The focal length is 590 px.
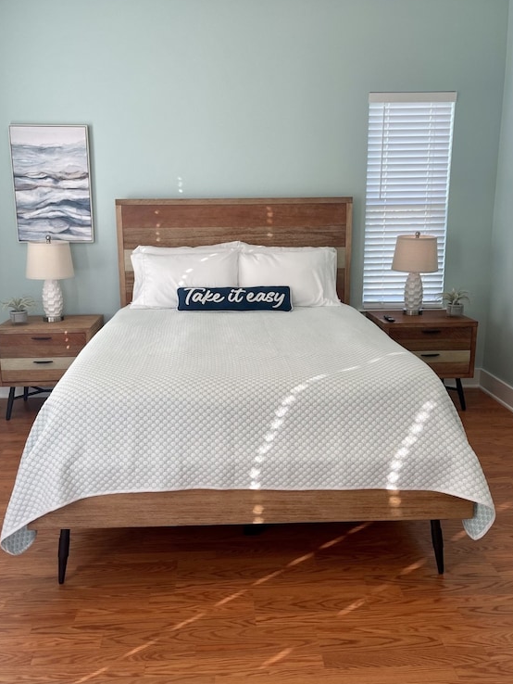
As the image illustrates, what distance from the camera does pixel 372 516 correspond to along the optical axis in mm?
2222

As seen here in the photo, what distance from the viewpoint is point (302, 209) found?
155 inches

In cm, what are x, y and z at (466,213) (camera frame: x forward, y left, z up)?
(414, -148, 90)

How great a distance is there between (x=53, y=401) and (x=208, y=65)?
2.64 meters

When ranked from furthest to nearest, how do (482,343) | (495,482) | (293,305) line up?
1. (482,343)
2. (293,305)
3. (495,482)

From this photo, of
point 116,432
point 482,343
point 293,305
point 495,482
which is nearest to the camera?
point 116,432

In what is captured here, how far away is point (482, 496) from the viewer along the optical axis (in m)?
2.13

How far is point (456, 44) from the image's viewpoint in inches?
153

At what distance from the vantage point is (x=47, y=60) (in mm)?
3720

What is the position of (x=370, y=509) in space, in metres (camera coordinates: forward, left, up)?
(2.21, -0.42, -0.62)

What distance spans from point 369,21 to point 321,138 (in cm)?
79

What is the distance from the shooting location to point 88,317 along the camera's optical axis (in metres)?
3.97

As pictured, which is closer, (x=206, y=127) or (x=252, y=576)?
(x=252, y=576)

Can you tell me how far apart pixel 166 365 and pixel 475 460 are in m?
1.22

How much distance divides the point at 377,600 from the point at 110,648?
94 cm

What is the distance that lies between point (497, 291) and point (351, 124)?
5.07ft

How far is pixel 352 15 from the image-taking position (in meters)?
3.77

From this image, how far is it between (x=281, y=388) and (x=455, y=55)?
297 cm

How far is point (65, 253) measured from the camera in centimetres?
375

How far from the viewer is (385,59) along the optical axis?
3858mm

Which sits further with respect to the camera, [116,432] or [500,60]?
[500,60]

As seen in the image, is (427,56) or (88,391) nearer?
(88,391)

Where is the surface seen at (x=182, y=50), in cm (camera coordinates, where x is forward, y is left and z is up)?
(375, 48, 190)
